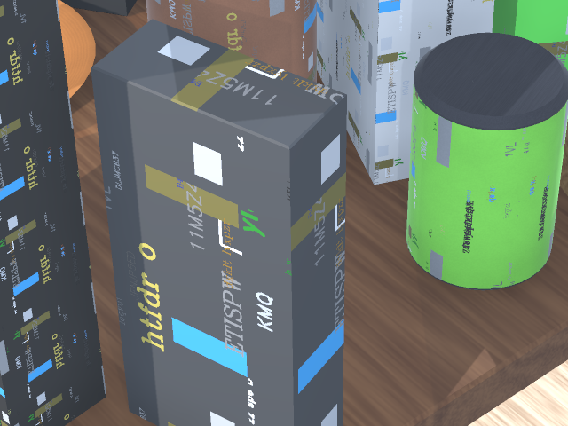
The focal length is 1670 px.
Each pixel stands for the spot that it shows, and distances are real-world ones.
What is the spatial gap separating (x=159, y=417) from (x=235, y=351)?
0.08 metres

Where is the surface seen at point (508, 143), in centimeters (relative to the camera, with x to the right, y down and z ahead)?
(10.3, -3.2, 76.7)

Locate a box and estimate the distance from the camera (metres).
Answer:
(224,232), 0.657 metres

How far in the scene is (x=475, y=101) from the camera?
2.525 feet

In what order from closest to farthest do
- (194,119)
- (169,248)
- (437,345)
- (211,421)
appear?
1. (194,119)
2. (169,248)
3. (211,421)
4. (437,345)

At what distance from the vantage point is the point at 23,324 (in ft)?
2.34

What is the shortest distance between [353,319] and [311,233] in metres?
0.18

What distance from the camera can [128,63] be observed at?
0.65 metres

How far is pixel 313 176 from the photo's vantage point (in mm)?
632

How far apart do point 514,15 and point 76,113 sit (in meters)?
0.26

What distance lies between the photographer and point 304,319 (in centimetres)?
67.4

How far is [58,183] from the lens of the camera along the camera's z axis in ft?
2.25

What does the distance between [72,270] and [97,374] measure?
0.07m

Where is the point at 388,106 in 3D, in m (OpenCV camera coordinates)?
(0.054, -0.055, 0.862)

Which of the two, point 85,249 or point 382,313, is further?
point 382,313

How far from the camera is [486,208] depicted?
79.3 centimetres

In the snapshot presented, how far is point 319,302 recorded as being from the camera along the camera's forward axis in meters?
0.68

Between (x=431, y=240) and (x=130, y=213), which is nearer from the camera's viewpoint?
(x=130, y=213)
